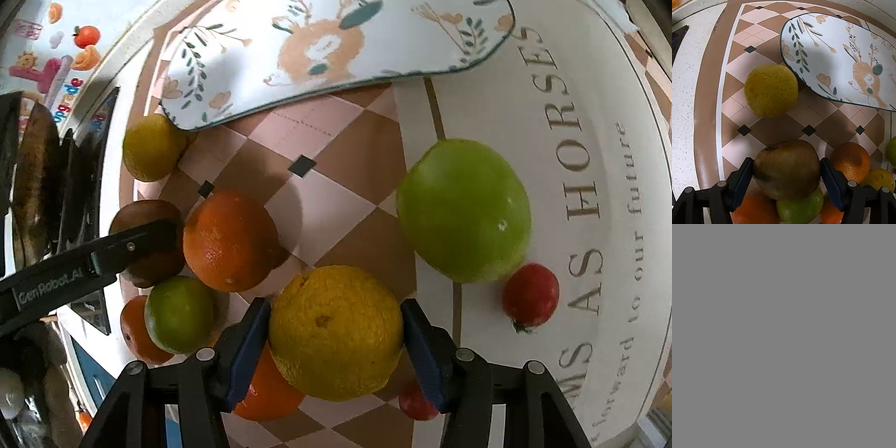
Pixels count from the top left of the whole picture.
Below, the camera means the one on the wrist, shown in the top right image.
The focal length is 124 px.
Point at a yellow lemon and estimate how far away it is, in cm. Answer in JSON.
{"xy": [771, 90], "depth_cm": 10.4}
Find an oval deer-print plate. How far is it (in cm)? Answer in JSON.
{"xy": [845, 58], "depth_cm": 15.6}
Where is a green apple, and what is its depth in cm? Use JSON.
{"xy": [800, 209], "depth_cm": 11.1}
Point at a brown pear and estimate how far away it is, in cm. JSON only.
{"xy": [787, 169], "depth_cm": 9.2}
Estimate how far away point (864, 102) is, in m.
0.139
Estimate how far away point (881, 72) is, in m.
0.161
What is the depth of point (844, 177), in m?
0.079
